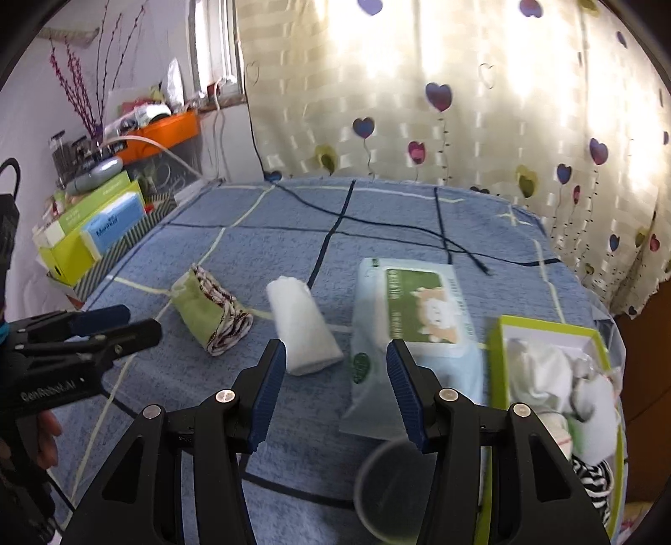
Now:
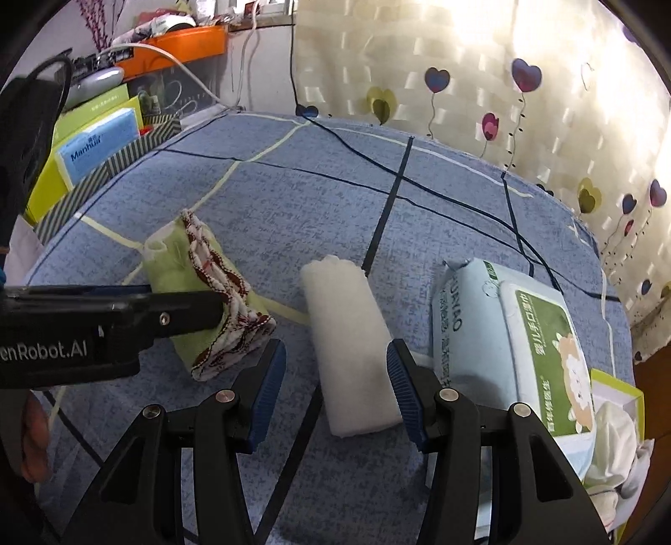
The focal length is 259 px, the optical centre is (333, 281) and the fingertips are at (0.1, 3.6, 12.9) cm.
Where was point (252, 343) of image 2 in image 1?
[241, 331]
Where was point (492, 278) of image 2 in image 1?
[373, 267]
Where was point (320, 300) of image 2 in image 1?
[278, 302]
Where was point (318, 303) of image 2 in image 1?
[276, 304]
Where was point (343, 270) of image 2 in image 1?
[289, 283]
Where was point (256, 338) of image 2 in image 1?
[243, 328]
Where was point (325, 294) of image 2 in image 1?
[281, 298]
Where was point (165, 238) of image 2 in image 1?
[184, 282]
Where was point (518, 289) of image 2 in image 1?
[390, 268]
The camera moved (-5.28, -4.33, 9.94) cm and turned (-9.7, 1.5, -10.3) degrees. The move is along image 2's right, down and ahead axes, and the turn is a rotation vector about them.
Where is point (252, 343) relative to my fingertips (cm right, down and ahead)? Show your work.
In image 1: (241, 331)
Lens distortion: small
Corrected for the turn = (241, 331) rotated by (9.7, -1.5, 10.3) degrees = (231, 269)
Parallax in y = 269 − 343 = -74 px
Pixels from centre = 269 − 281 = -12 px
Depth = (focal length × move down − pixels from centre × move ahead) ÷ parallax = (259 × (-4.33) − (-12) × 9.94) ÷ (-74) = (-1121.47 − (-119.28)) ÷ (-74) = -1002.19 ÷ (-74) = 13.5 cm
Right of the camera ≈ -4.5 cm
Down from the camera ≈ 3.4 cm
From the fingertips = (right, down, depth) − fingertips = (-4.5, 3.4, 13.5) − (0.1, 3.6, 12.9) = (-4.6, -0.2, 0.6) cm
Is that point where the fingertips would close? maybe
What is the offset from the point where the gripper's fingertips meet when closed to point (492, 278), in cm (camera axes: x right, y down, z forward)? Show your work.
In image 1: (373, 267)
Lens distortion: too large to triangulate
Estimated depth ≈ 12.4 cm
Right of the camera ≈ 8.8 cm
Down from the camera ≈ -0.1 cm
From the fingertips = (right, down, depth) − fingertips = (8.8, -0.1, 12.4) − (0.1, 3.6, 12.9) = (8.7, -3.7, -0.5) cm
Is that point where the fingertips would close? no
